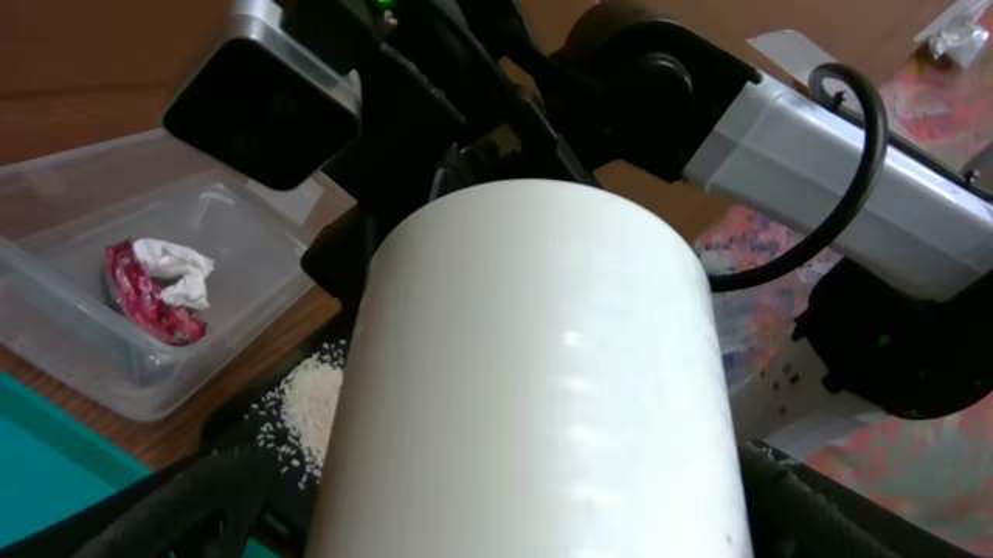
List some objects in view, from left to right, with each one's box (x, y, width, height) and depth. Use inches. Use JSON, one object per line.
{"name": "clear plastic container", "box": [0, 132, 310, 290], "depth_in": 16.6}
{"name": "teal tray", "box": [0, 370, 151, 179], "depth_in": 13.2}
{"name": "red and white wrapper", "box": [106, 240, 100, 106], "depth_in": 16.9}
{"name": "crumpled white plastic", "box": [132, 239, 82, 71], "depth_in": 17.9}
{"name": "white rice pile", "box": [253, 343, 91, 147], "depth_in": 19.0}

